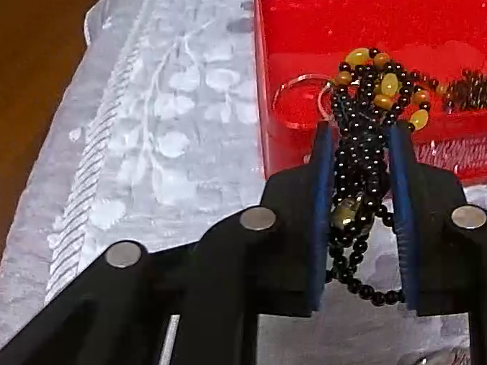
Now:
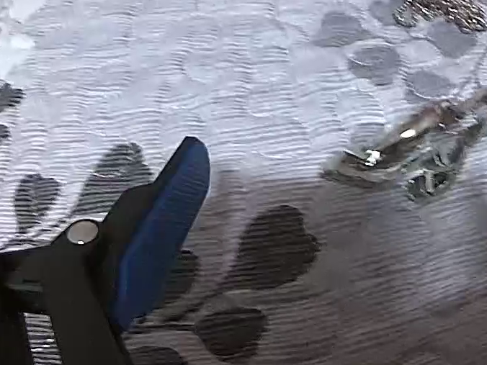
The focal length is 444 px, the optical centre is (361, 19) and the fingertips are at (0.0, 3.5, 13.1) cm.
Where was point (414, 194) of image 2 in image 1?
out of view
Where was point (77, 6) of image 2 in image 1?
[156, 225]
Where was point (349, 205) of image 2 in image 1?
out of view
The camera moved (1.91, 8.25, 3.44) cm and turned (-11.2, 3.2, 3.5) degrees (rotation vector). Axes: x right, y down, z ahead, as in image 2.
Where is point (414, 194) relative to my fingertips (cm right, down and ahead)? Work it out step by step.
Same point in image 1: out of view, so can't triangulate
Depth by eye ≈ 13.7 cm
Right of the camera ≈ 1.7 cm
Down from the camera ≈ 5.7 cm
Offset = (right, down, depth) − fingertips = (1.7, 5.7, 13.7) − (0.0, 3.5, 13.1) = (1.7, 2.2, 0.6) cm
Would the fingertips close on that exact spot? no
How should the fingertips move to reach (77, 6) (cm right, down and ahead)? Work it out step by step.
Same point in image 1: (156, 225)
Lens distortion: too large to triangulate
Depth by eye ≈ 17.7 cm
Right of the camera ≈ -13.3 cm
Down from the camera ≈ -0.6 cm
Offset = (right, down, depth) − fingertips = (-13.3, -0.6, 17.7) − (0.0, 3.5, 13.1) = (-13.3, -4.1, 4.6) cm
Would the fingertips close on that exact spot? no
